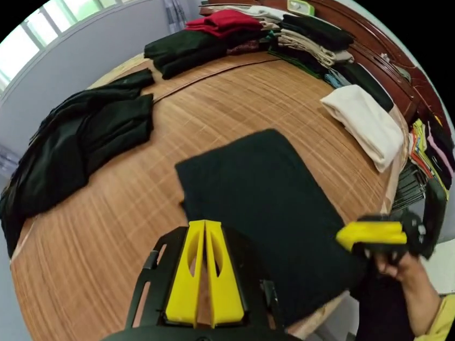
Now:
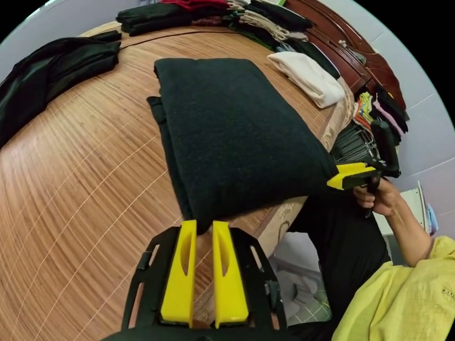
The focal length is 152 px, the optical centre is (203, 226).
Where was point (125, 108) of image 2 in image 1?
[163, 212]
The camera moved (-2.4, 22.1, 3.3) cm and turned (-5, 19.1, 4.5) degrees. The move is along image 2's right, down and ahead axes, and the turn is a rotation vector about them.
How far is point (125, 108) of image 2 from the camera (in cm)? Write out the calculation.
Match in image 1: (163, 212)
Lens distortion: too large to triangulate
Estimated depth: about 25.9 cm
